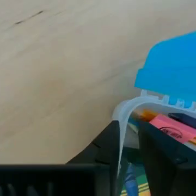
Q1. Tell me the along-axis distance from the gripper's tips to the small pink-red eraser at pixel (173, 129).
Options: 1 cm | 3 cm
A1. 3 cm

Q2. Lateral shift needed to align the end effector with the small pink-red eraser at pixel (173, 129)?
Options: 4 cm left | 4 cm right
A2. 4 cm right

